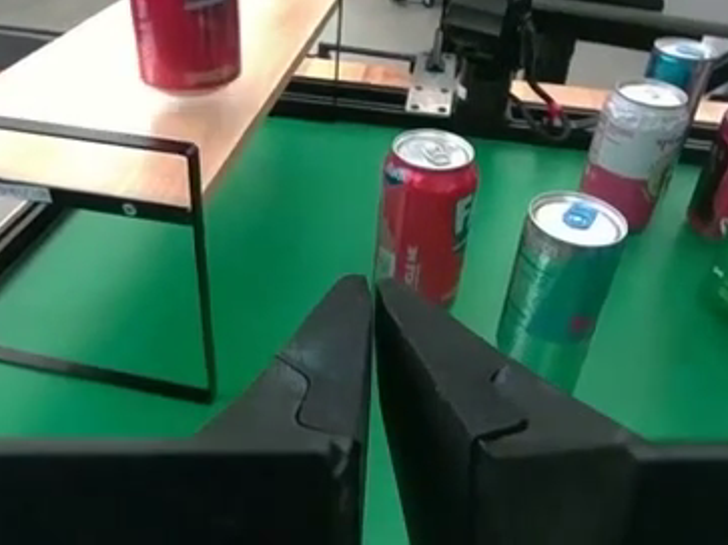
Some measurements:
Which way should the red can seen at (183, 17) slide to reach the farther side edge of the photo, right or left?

Right.

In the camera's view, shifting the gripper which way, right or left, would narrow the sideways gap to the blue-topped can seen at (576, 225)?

Right.

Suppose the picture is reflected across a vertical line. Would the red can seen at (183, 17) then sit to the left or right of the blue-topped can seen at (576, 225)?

Right.

